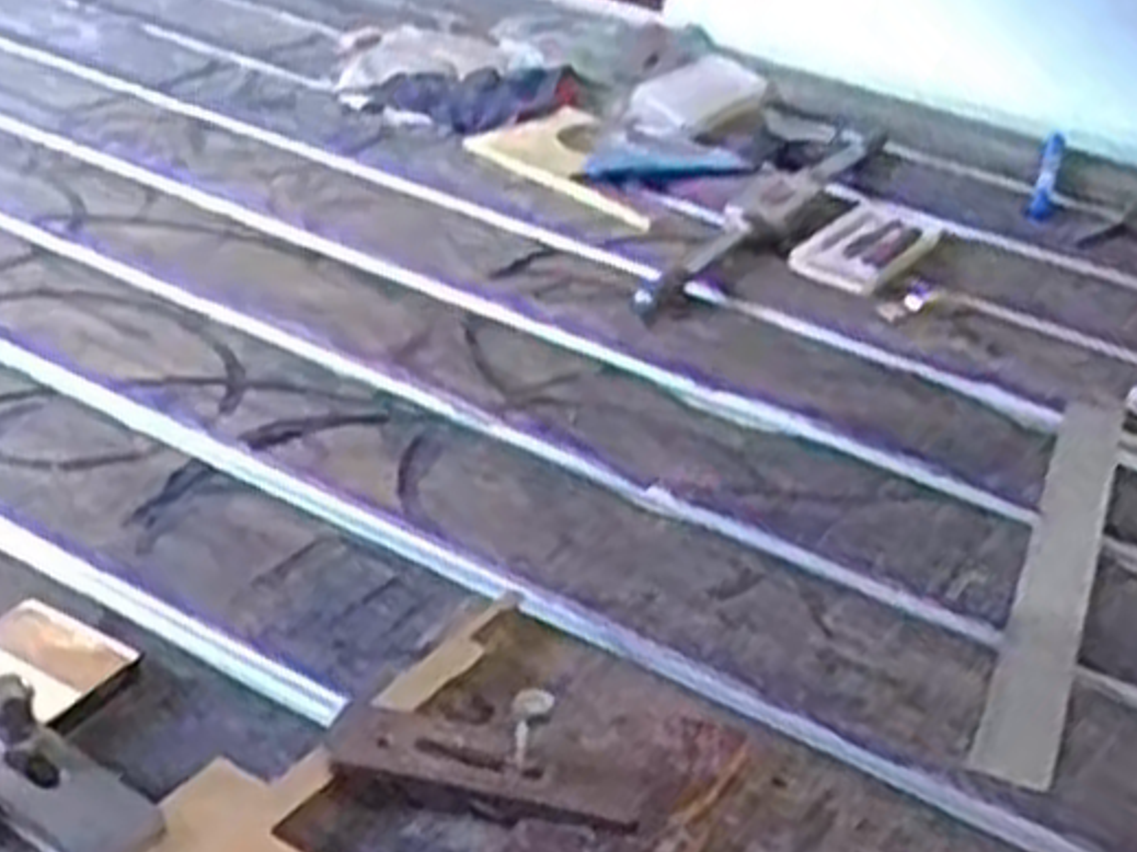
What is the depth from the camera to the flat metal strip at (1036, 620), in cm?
68.3
